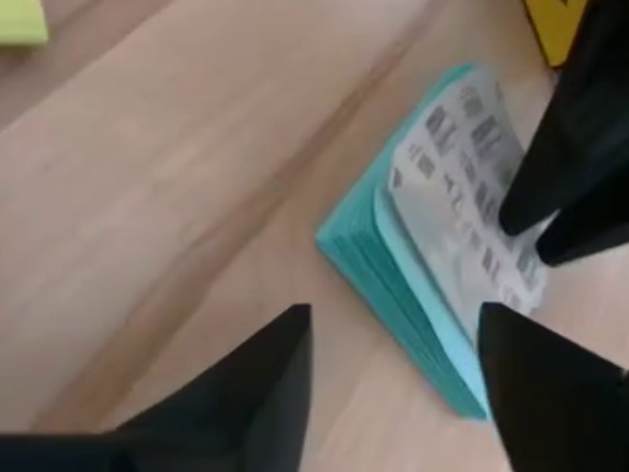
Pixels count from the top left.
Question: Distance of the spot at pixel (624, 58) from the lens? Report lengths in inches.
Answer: 5.1 in

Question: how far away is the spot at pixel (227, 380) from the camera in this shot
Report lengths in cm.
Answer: 7.2 cm

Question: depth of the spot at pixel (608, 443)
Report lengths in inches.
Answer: 2.4 in

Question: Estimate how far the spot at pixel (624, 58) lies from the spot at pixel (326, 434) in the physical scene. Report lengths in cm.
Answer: 11.9 cm

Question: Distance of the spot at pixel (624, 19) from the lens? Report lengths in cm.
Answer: 13.1 cm

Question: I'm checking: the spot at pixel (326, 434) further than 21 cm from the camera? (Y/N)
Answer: N

